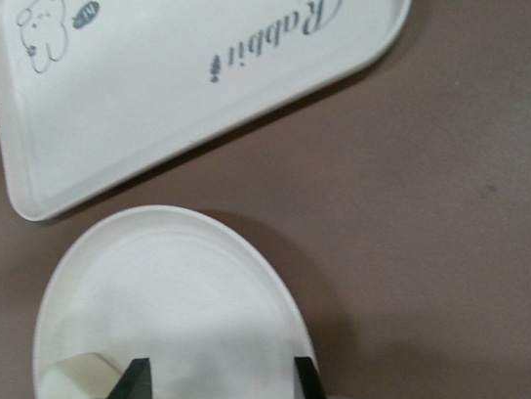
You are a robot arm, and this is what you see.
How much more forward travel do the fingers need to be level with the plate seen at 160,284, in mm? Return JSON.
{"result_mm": 76}
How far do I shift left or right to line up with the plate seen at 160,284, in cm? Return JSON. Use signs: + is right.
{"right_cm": -4.2}
